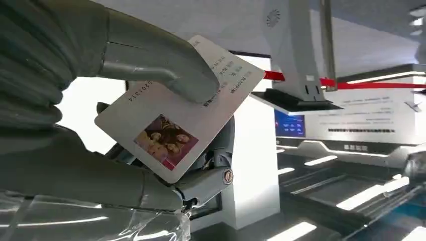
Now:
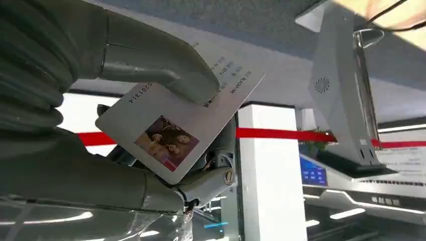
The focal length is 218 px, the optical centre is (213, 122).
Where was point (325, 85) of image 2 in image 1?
[276, 18]
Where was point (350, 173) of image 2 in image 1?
[289, 108]
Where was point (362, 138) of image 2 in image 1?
[309, 74]
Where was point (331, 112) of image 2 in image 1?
[280, 47]
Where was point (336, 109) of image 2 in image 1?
[285, 44]
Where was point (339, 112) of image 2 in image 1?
[288, 47]
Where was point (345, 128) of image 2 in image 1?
[292, 63]
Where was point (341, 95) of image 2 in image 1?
[290, 28]
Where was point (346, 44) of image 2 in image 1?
out of view
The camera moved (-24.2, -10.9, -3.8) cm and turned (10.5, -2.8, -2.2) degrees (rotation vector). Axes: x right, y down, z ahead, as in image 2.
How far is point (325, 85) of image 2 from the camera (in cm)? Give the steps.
Same point in image 1: (276, 18)
Lens distortion: small
Corrected for the turn = (276, 18) rotated by (-10.5, 2.8, 2.2) degrees = (286, 65)
Disparity in x = 286 - 325 = -39 px
Pixels from centre = 286 - 213 = 73 px
Depth = (focal length * move right - pixels from centre * move ahead) / disparity = (218 * (-24.2) - 73 * (-3.8)) / (-39) = (-5275.6 - (-277.4)) / (-39) = -4998.2 / (-39) = 128.2 cm
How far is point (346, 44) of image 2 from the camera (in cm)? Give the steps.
Same point in image 1: out of view, so can't triangulate
Depth ~ 127.0 cm
